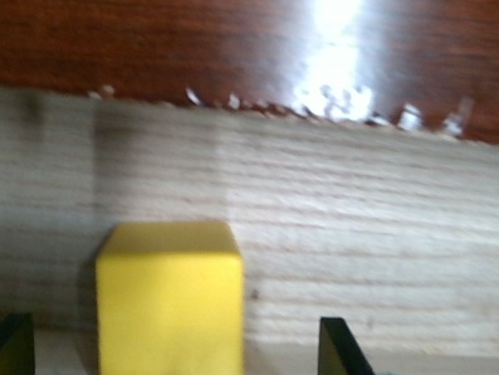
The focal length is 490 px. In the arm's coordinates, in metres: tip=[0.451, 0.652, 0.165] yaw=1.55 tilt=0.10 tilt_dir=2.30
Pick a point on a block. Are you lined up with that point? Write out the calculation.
Block: pixel (170, 302)
Going straight down, the gripper lands at: (180, 326)
Error right in the image ≈ -0.003 m
Error up in the image ≈ 0.009 m
Image right, in the arm's axes = (cos(yaw), sin(yaw)) = (cos(1.55), sin(1.55)) = (0.021, 1.000)
Image up, in the arm's axes = (-sin(yaw), cos(yaw)) = (-1.000, 0.021)
Move = error right * image right + error up * image up = -0.003 * (0.021, 1.000) + 0.009 * (-1.000, 0.021) = (-0.009, -0.003) m
New position = tip + move = (0.451, 0.652) + (-0.009, -0.003) = (0.442, 0.649) m
Distance to move = sqrt((-0.009)^2 + (-0.003)^2) = 0.009 m
Lined up (within 0.02 m)? 0.009 < 0.02, so yes
